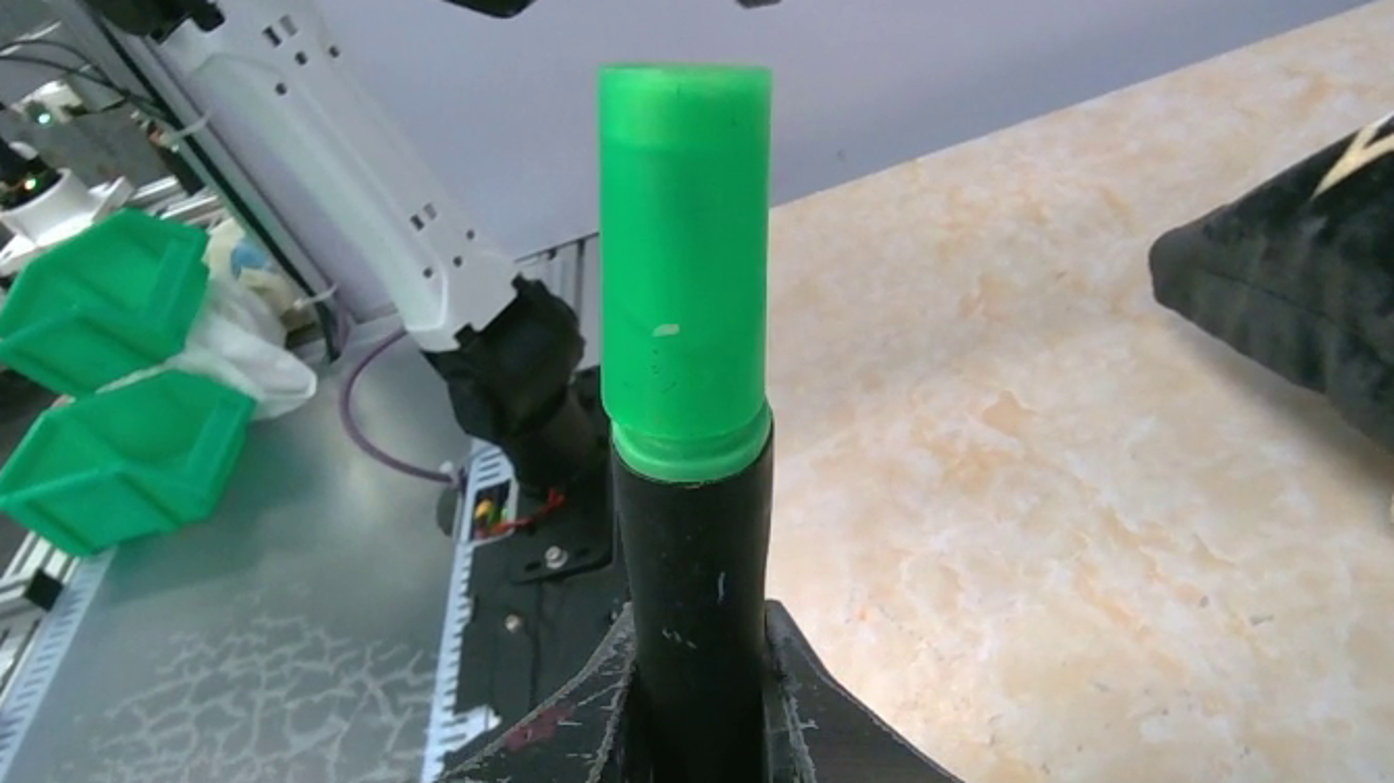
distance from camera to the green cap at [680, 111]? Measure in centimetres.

7

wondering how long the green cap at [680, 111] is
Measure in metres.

0.04

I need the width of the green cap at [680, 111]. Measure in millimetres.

14

